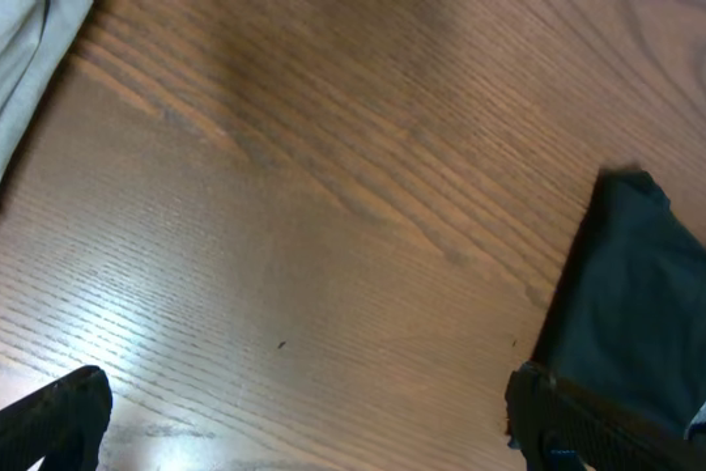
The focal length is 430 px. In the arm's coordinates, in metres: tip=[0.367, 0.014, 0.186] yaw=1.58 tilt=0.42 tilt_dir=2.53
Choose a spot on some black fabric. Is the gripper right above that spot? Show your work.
Black fabric: pixel (634, 331)
Spot straight below the gripper: (234, 252)
Gap right in the image: about 0.329 m
Gap up in the image: about -0.074 m
Image right, in the arm's axes = (cos(yaw), sin(yaw)) = (cos(1.58), sin(1.58)) = (-0.009, 1.000)
Image up, in the arm's axes = (-sin(yaw), cos(yaw)) = (-1.000, -0.009)
Move = gap right * image right + gap up * image up = 0.329 * (-0.009, 1.000) + (-0.074) * (-1.000, -0.009) = (0.071, 0.330) m
Goal = tip + move = (0.367, 0.014) + (0.071, 0.330) = (0.438, 0.344) m
Distance to move = sqrt(0.071^2 + 0.330^2) = 0.338 m
Lined up (within 0.02 m)? 0.338 >= 0.02, so no
